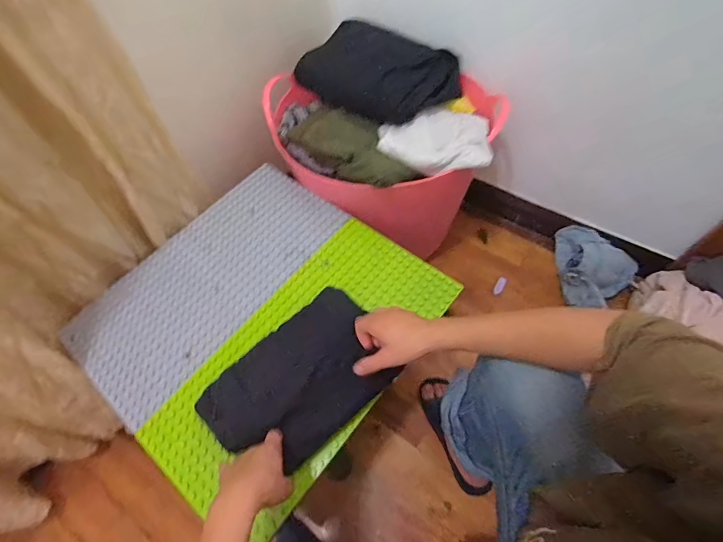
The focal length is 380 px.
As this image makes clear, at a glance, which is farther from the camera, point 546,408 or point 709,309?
point 709,309

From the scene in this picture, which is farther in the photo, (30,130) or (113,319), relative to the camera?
(113,319)

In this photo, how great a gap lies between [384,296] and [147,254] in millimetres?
457

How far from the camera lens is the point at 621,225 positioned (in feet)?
3.108

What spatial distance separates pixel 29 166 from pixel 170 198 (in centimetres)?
21.7

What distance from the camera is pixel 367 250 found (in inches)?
27.50

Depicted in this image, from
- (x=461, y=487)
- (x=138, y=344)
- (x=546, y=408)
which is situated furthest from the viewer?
(x=461, y=487)

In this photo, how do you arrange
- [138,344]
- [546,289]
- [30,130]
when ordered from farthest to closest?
[546,289] → [138,344] → [30,130]

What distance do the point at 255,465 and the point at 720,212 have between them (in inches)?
35.71

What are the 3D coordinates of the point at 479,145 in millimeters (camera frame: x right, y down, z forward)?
(205, -218, 664)

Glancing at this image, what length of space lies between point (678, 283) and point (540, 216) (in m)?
0.346

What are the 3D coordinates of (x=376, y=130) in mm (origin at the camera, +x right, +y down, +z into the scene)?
(30, -278, 758)

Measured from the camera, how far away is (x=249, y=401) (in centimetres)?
54.1

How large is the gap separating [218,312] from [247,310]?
4.8 cm

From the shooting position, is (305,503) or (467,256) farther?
(467,256)

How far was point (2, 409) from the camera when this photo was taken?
1.919 ft

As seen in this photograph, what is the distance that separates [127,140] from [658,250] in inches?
44.39

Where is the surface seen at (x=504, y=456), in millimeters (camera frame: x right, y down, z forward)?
(180, 234, 482)

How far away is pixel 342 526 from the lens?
0.754 m

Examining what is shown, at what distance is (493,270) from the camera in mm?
1013

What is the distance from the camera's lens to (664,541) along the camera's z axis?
1.012 ft

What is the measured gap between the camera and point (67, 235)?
0.588 m

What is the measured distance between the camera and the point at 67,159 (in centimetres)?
56.0
